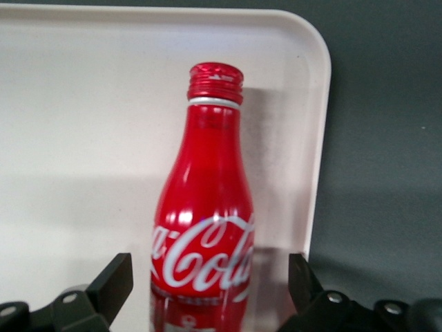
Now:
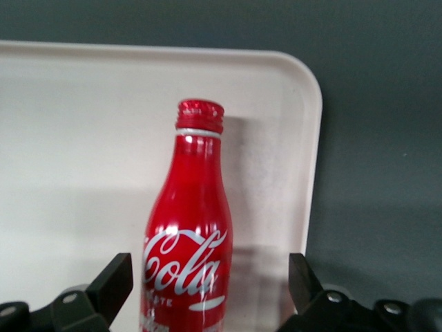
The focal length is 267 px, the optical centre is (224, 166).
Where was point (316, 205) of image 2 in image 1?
[323, 185]
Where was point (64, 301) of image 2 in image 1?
on the gripper
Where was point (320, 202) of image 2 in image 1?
[328, 182]
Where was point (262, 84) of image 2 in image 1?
[262, 48]
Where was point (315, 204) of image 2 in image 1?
[322, 184]
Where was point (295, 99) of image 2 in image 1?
[299, 65]
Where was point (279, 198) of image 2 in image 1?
[281, 178]
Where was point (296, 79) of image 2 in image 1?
[301, 42]
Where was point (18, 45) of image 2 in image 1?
out of view
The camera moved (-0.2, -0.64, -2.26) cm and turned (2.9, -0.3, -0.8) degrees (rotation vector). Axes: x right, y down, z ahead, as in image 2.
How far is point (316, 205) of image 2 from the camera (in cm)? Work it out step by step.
In image 1: (323, 185)
Lens distortion: small
Corrected for the turn = (323, 185) rotated by (-2.9, 0.3, 0.8) degrees = (325, 200)
Disparity in x = 325 − 316 = 9 px, too small to triangulate
Depth ≈ 19.1 cm
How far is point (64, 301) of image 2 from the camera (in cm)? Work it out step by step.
In image 1: it moves with the camera, so can't triangulate
Depth ≈ 9.4 cm
